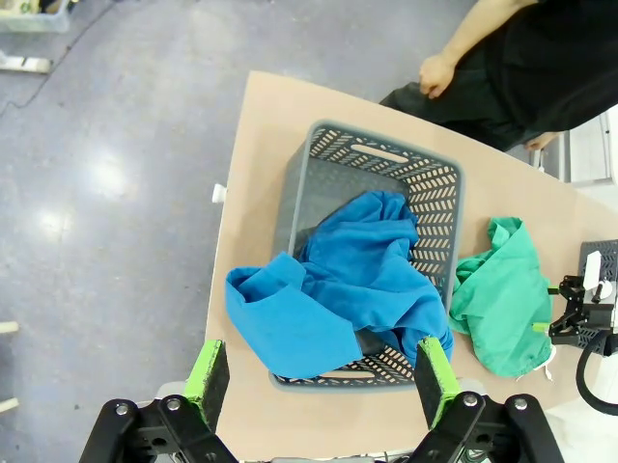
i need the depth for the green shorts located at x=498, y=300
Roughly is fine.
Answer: about 0.5 m
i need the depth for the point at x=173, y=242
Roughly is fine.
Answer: about 1.2 m
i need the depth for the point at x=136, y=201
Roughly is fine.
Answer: about 1.2 m
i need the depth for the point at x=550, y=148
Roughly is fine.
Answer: about 2.0 m
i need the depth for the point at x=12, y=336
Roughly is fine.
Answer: about 1.0 m
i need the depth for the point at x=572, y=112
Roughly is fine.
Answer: about 0.6 m
